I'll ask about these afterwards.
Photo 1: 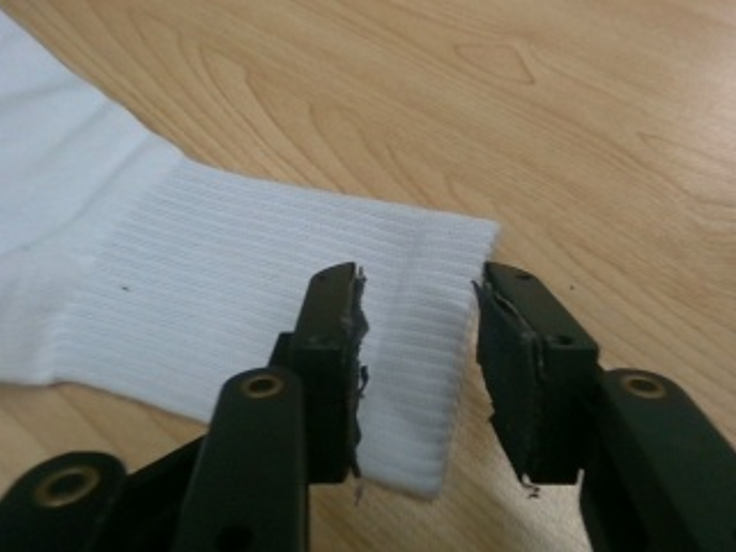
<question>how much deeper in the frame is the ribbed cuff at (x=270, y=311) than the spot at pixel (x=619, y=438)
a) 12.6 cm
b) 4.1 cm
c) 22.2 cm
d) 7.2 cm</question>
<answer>d) 7.2 cm</answer>
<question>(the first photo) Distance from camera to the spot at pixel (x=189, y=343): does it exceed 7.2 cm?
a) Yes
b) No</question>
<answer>a) Yes</answer>
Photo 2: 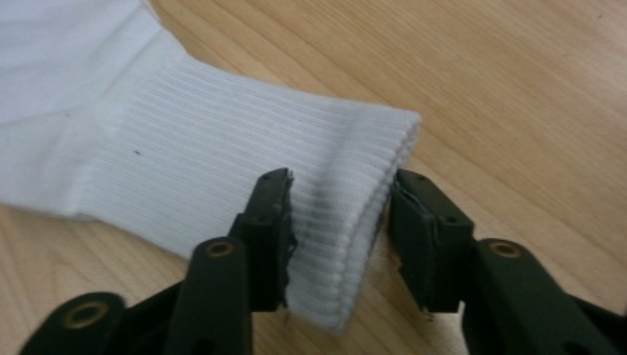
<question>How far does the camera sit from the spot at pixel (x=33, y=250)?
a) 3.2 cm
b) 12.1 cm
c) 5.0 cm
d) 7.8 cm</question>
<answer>b) 12.1 cm</answer>
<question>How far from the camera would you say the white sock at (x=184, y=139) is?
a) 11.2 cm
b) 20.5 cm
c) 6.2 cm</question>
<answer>a) 11.2 cm</answer>
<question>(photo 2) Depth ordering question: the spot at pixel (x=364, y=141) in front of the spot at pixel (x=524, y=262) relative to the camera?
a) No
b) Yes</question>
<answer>a) No</answer>
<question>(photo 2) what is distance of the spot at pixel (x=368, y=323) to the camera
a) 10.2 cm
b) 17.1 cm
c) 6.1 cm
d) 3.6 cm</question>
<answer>a) 10.2 cm</answer>
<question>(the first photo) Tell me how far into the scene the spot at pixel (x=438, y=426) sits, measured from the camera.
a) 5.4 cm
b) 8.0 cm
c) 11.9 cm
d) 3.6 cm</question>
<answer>c) 11.9 cm</answer>
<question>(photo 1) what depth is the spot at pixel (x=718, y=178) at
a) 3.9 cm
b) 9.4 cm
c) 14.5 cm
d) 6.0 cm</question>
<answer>c) 14.5 cm</answer>
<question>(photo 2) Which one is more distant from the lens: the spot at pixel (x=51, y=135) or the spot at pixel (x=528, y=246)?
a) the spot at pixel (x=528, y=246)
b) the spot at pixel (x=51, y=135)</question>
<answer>b) the spot at pixel (x=51, y=135)</answer>
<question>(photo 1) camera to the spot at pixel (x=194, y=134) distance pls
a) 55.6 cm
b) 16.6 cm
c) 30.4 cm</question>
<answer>b) 16.6 cm</answer>
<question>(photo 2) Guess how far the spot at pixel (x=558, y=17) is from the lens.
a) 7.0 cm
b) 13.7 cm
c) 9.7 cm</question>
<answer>b) 13.7 cm</answer>
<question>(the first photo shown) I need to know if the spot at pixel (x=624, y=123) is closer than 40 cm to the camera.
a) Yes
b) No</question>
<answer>a) Yes</answer>
